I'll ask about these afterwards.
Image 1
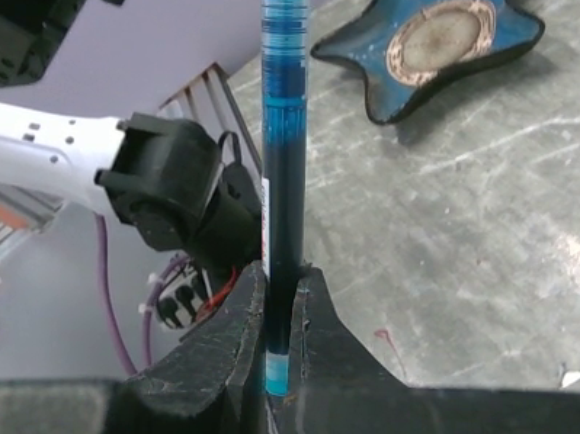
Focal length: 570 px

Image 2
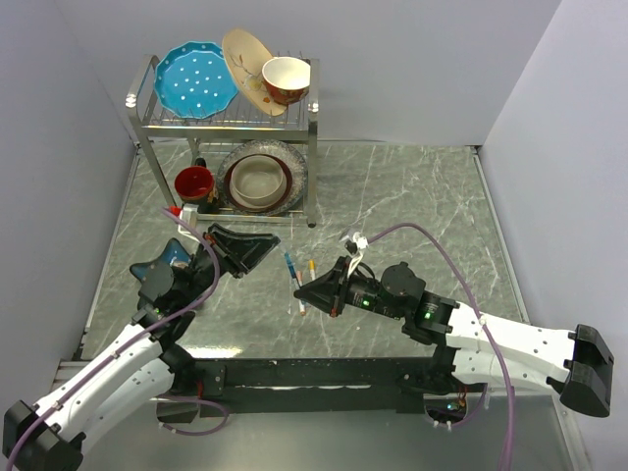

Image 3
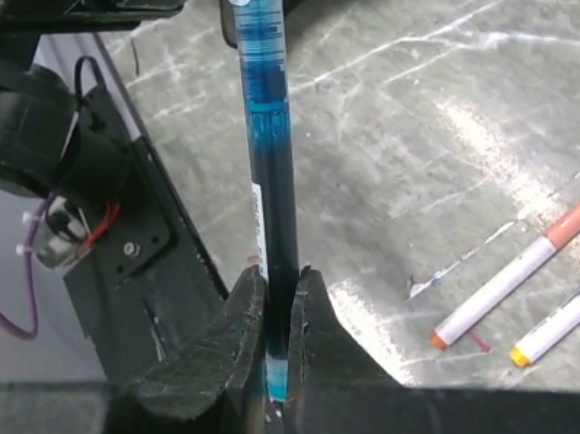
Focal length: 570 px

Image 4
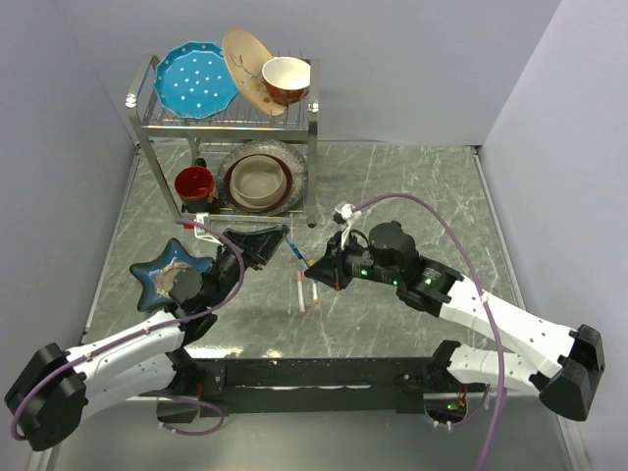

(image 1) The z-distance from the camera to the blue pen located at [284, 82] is 11.5 centimeters.
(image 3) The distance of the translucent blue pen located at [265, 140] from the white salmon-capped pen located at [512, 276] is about 26.3 centimeters.
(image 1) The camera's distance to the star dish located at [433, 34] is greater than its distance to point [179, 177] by 10.7 centimeters.
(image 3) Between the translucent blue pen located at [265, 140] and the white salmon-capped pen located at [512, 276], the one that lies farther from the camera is the white salmon-capped pen.
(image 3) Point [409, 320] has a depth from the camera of 36.5 centimeters.
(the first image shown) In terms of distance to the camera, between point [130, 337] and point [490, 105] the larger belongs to point [130, 337].
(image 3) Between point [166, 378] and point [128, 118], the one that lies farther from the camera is point [128, 118].
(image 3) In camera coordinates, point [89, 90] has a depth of 56.8 centimeters.
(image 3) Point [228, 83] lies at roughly 49.3 centimeters from the camera.
